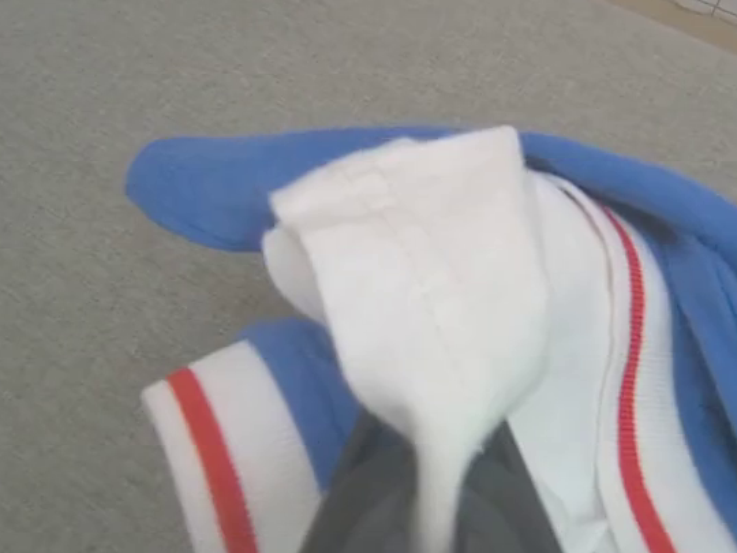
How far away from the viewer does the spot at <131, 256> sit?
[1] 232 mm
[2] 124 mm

1

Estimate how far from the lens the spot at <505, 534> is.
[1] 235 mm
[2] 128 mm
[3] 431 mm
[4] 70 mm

4

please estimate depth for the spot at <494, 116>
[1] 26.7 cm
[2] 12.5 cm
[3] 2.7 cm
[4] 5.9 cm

1

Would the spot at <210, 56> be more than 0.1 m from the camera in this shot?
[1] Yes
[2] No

1

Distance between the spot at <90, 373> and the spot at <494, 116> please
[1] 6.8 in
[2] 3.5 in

1

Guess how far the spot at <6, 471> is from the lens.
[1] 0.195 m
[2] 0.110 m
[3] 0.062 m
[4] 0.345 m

1

